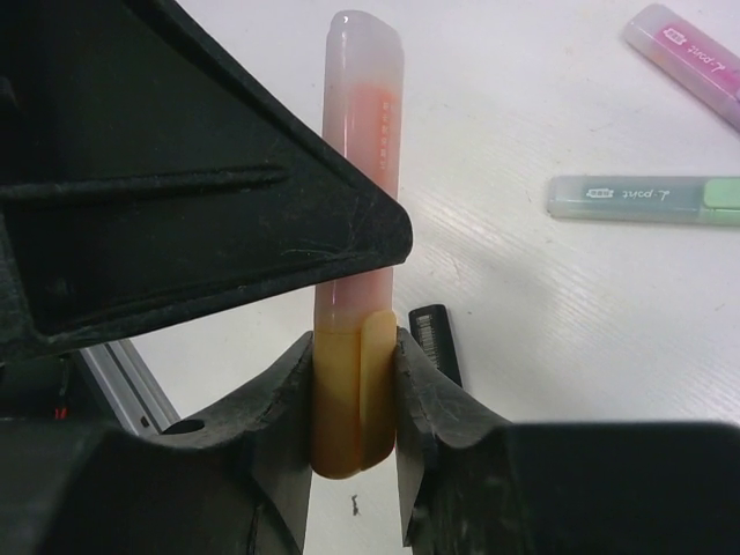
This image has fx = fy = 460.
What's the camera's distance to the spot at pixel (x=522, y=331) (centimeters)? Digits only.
26
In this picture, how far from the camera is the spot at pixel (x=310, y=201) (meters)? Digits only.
0.10
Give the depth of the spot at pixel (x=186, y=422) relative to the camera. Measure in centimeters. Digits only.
8
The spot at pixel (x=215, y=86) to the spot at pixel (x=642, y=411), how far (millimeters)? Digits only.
238
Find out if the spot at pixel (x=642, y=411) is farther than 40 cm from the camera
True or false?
False
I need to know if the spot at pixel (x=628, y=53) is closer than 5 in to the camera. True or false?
False
